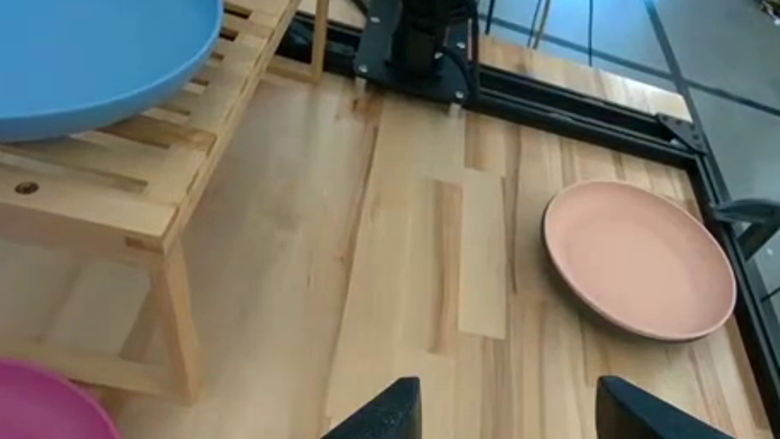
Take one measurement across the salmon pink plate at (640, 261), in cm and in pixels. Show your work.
Physical size ≈ 19.8 cm
Opposite edges: (550, 201), (726, 318)
Apparent size = √((726 − 550)² + (318 − 201)²) = 211 px
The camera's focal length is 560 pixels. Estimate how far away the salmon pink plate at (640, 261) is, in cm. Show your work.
Depth = focal length × physical size / apparent size = 560 × 19.8 / 211 = 52.5 cm
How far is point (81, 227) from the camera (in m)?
0.229
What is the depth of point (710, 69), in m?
2.984
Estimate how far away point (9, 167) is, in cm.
22.9
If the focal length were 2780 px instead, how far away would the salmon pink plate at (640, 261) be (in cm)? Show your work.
Depth = focal length × physical size / apparent size = 2780 × 19.8 / 211 = 260.9 cm
